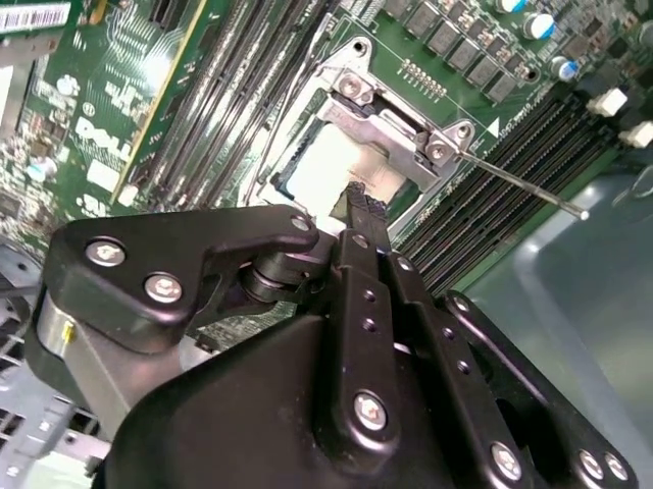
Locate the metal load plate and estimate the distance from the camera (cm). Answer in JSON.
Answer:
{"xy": [392, 128], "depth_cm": 16.1}

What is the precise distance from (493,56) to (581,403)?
0.131 meters

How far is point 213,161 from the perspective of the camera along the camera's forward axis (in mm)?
183

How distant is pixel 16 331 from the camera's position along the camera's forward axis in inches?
9.94

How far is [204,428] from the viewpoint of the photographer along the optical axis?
0.181 ft

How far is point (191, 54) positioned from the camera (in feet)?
0.464

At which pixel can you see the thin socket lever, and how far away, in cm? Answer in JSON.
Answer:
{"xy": [519, 182], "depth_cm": 13.5}

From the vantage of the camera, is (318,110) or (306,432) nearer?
(306,432)

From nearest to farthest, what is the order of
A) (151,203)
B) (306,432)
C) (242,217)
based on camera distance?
(306,432), (242,217), (151,203)

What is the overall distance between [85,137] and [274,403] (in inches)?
6.81

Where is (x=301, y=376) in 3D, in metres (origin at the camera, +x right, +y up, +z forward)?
(-0.004, -0.024, 0.072)

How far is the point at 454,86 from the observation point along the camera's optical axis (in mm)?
163

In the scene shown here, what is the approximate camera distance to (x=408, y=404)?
77mm

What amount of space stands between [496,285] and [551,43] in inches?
4.32

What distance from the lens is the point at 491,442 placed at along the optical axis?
6.6 centimetres

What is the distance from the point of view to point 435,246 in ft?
0.665

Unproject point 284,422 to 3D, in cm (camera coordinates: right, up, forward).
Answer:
(-0.6, -2.8, 6.2)

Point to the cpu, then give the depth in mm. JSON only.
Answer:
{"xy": [324, 166], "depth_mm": 176}

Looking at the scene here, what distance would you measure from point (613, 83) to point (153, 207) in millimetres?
195

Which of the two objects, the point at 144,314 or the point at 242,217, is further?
the point at 242,217
